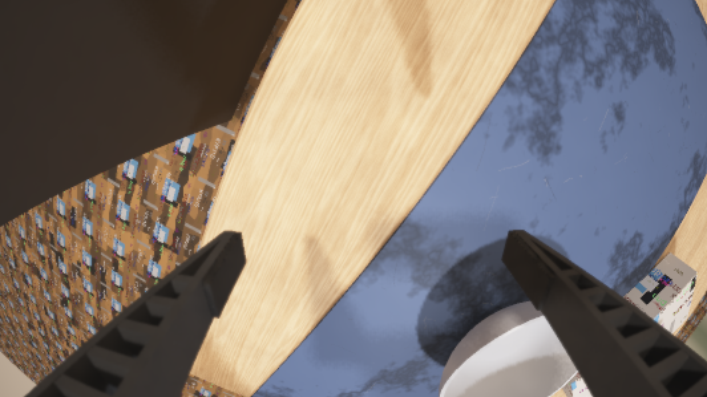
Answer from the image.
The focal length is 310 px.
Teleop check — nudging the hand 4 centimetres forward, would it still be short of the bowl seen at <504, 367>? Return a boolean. true
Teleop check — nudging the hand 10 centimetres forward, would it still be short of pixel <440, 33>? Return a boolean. false
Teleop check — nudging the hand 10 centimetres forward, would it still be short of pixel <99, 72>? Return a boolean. true
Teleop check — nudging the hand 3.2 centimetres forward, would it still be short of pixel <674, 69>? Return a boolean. true
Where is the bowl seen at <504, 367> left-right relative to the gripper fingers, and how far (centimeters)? right by 12.1
